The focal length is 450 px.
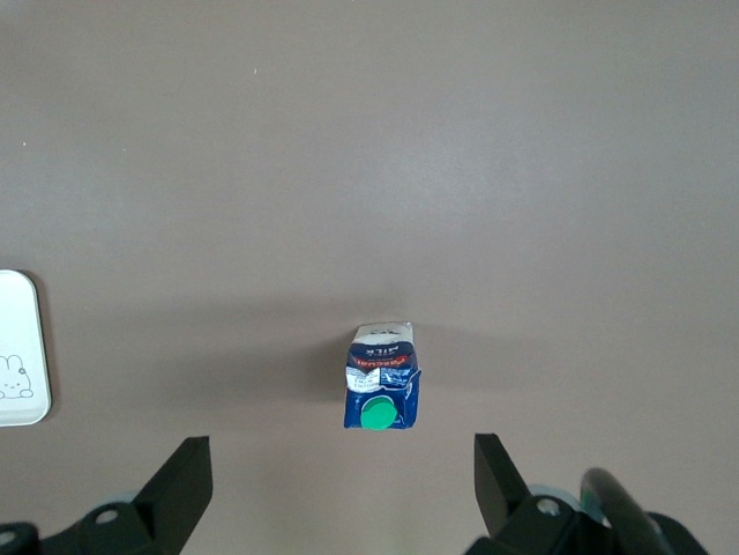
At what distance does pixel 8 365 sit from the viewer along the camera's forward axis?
623 millimetres

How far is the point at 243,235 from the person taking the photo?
1.981ft

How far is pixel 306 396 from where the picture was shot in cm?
62.8

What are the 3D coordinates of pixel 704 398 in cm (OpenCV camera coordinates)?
(46.6, 16.6, 61.9)

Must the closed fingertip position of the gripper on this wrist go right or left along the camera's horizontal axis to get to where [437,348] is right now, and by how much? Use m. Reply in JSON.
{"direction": "right", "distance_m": 0.100}

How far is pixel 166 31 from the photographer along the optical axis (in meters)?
0.575

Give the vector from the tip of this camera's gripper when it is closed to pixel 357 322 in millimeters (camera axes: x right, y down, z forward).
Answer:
(-10, -1, 451)

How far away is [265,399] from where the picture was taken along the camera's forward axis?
2.065ft

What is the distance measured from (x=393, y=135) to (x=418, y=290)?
20.8 centimetres

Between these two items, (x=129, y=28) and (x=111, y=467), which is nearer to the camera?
(x=129, y=28)

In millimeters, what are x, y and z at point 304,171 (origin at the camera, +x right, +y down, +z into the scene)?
(-90, -143, 593)

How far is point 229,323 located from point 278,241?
13.4 cm

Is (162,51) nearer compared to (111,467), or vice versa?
(162,51)

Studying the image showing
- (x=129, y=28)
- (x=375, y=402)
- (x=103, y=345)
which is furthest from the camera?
(x=103, y=345)

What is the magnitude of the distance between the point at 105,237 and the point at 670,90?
2.541 feet

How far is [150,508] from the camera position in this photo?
11.3 centimetres

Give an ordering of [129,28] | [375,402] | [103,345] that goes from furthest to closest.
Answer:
[103,345], [129,28], [375,402]

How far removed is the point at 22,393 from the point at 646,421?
883 millimetres

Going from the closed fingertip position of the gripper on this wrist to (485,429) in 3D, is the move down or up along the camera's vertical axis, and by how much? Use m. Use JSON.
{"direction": "down", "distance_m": 0.152}

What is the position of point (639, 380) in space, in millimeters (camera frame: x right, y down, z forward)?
(372, 142, 618)

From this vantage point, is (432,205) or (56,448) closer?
(432,205)

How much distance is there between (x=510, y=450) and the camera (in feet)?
2.075

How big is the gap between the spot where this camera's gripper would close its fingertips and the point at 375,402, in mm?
259

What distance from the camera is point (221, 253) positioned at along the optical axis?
1.992 ft

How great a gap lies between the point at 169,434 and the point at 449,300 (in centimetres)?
44.3

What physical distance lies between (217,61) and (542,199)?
18.21 inches

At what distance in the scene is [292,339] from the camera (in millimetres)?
619
